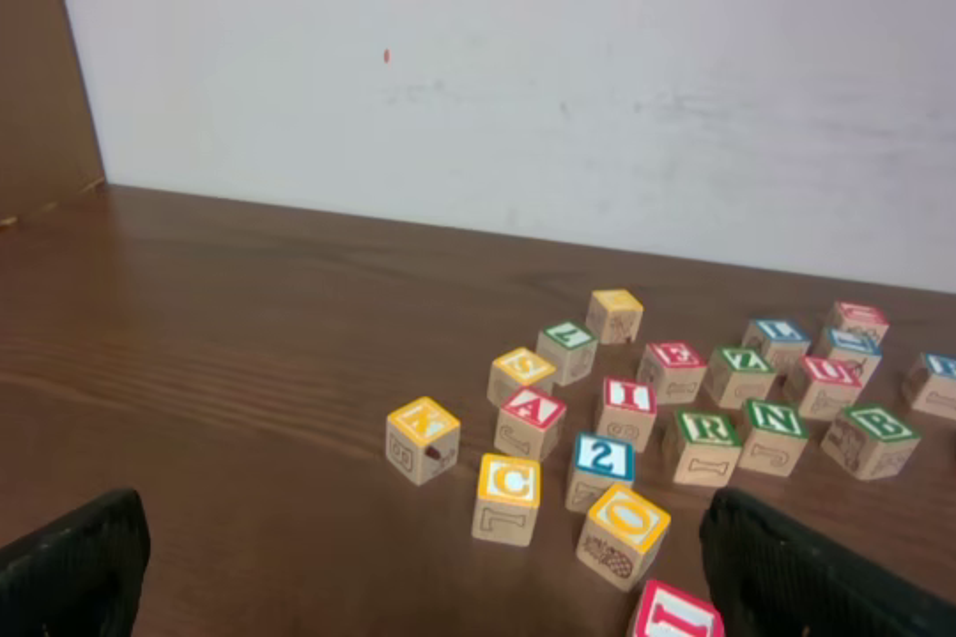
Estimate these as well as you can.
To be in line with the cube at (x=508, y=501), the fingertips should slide 42 mm right.
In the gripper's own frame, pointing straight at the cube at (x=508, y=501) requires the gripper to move down.
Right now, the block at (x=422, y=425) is 216 mm from the gripper tips.
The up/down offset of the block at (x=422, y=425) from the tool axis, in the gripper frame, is 115 mm down.
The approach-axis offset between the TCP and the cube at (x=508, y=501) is 133 mm.
